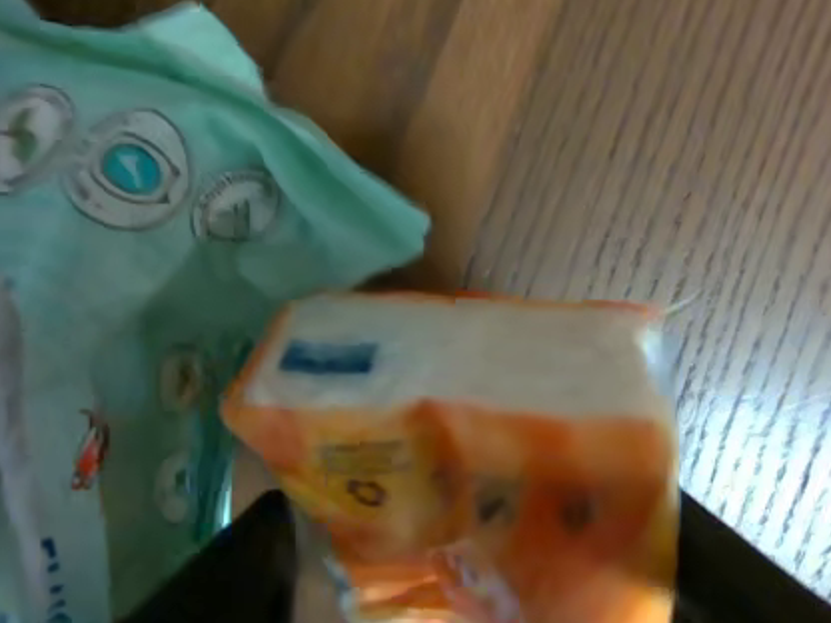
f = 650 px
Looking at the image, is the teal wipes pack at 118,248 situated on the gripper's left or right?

left

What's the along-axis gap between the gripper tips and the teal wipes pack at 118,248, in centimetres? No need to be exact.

1 centimetre

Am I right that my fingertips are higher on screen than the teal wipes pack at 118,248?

no

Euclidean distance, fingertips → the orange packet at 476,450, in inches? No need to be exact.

1 inch

